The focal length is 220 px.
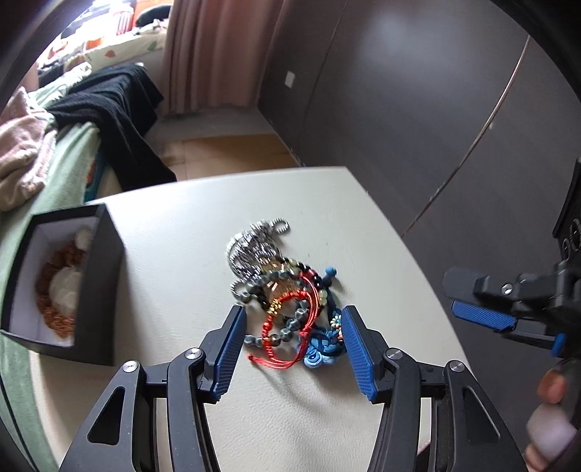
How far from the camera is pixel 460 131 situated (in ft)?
1.23

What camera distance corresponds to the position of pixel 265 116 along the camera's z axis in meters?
1.31

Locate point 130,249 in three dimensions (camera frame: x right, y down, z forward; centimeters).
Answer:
(-15.2, -0.3, 17.1)

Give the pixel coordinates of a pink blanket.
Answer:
(22, 153)

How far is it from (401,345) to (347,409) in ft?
0.26

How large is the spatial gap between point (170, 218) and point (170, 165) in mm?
895

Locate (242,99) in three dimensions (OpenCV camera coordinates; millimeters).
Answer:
(-343, -1048, 1242)

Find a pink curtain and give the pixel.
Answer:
[214,55]

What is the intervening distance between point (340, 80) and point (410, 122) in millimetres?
376

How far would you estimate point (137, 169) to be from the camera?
0.55 meters

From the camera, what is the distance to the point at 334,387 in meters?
0.15

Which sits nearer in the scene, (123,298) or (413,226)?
(123,298)

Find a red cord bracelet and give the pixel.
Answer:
(287, 327)

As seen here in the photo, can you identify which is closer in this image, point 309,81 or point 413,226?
point 413,226

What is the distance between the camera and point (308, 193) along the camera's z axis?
0.878 feet

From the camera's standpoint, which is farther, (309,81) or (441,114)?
(309,81)

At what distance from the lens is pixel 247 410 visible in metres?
0.13

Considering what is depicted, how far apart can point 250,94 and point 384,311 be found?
1.59 m

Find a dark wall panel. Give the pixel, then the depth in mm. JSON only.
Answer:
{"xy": [418, 109], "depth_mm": 456}

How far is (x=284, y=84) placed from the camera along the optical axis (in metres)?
1.01

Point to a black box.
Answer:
(98, 291)

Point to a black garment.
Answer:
(120,120)

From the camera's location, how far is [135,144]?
501 millimetres
